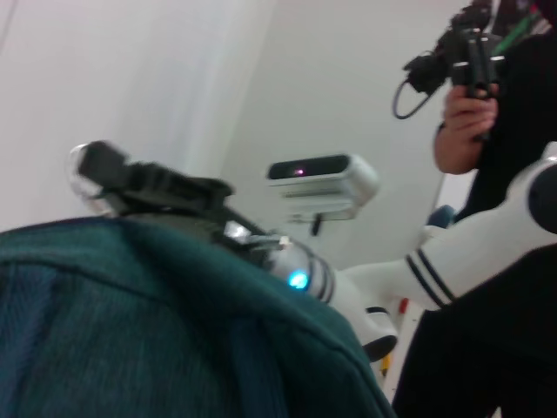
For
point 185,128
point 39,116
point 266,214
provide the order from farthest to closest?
point 266,214, point 185,128, point 39,116

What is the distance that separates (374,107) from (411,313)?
57.4 centimetres

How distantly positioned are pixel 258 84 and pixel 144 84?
0.604 metres

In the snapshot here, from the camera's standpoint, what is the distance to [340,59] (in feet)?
4.870

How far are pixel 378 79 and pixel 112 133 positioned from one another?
89.4cm

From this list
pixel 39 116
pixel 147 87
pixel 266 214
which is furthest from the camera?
pixel 266 214

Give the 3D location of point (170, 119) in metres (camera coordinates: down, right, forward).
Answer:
(-0.176, -0.197, 1.018)

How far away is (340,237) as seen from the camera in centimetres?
145.5

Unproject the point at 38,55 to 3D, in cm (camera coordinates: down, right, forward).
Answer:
(-17.8, -26.6, 60.8)

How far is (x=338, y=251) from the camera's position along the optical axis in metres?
1.452

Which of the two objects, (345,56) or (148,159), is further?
(345,56)

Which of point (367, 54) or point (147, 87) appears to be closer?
point (147, 87)

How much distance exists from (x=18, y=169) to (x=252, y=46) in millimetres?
854

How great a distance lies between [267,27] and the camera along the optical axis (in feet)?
4.753

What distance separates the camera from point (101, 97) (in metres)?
0.766

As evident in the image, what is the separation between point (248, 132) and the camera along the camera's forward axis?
1420 millimetres

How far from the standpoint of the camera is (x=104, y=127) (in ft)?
2.631

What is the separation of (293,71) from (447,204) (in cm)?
65.8

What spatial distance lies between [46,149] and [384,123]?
3.355ft

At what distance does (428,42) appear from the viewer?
4.939 feet

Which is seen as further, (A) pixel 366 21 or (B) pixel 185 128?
(A) pixel 366 21

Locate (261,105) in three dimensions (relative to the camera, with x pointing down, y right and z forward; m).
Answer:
(-0.287, -0.031, 1.438)

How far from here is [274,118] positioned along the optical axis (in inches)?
56.71
